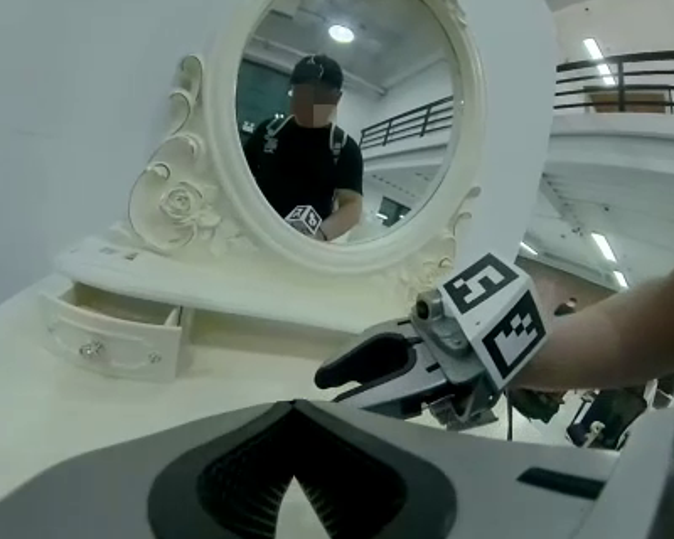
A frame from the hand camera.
dist the drawer at [118, 330] to the spot at pixel [233, 322], in cm? A rough figure will do. -> 21 centimeters
how far is it the spot at pixel [282, 362] to the spot at pixel [449, 398]
In cm, please. A rough figure will do. -> 26 centimeters
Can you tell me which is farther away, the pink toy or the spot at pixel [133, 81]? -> pink toy not visible
